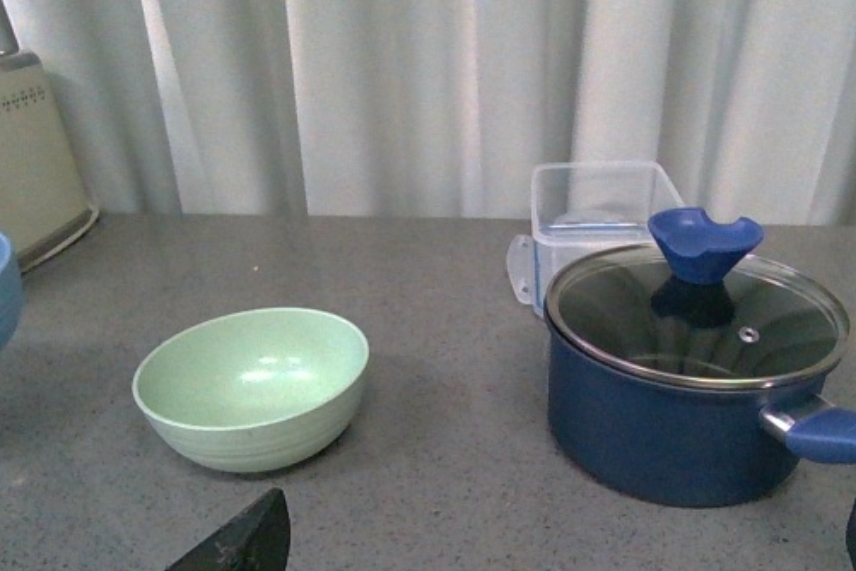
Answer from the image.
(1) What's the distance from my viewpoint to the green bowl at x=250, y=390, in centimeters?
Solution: 44.9 cm, roughly.
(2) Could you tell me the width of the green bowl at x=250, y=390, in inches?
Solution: Something like 4.9 in.
